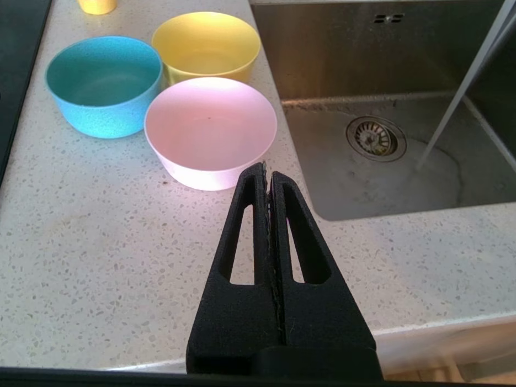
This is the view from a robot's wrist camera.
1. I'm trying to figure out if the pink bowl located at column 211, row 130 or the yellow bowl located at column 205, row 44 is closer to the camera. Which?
The pink bowl.
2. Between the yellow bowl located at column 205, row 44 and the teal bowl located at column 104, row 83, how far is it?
5.3 inches.
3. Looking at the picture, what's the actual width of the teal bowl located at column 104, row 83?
4.3 inches.
